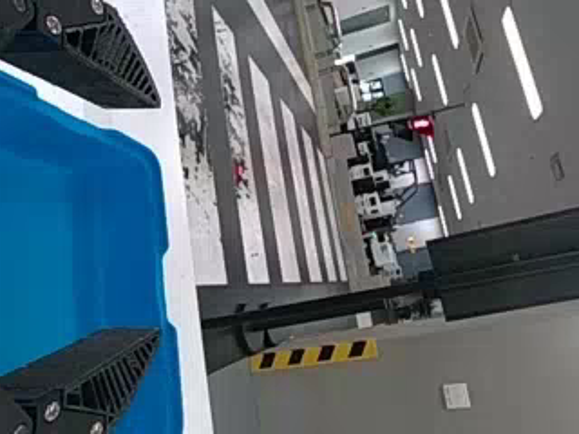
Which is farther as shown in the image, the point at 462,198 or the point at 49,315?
the point at 462,198

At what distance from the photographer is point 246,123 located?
348.6cm

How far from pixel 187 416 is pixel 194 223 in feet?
5.763

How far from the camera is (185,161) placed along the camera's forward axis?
229.5cm

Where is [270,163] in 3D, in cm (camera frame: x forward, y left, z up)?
(390.6, 18.6, 53.0)

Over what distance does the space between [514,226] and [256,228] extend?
201.6 centimetres

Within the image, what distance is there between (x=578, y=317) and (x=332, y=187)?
5.272 metres

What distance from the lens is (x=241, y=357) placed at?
2.437 meters

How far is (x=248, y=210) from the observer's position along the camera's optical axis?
3071mm

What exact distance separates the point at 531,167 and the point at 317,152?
319.4 cm

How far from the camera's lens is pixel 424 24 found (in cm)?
638.1

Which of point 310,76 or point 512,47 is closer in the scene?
point 512,47

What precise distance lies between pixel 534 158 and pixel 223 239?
345.7cm

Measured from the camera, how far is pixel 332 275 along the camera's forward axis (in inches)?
218.98

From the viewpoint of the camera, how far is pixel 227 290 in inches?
96.42

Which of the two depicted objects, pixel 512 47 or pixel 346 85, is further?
pixel 346 85

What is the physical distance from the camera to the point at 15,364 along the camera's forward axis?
0.336 meters

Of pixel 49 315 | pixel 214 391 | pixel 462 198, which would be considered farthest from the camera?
pixel 462 198

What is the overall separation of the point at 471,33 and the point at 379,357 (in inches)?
180.79

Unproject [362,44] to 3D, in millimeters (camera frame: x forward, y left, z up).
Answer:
(7187, -1356, 3201)

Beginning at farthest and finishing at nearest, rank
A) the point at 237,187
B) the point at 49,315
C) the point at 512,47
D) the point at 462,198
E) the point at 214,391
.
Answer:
the point at 462,198, the point at 512,47, the point at 237,187, the point at 214,391, the point at 49,315

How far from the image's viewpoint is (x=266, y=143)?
391.6cm

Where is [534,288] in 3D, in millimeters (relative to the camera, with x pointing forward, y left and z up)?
(1427, -914, -267)
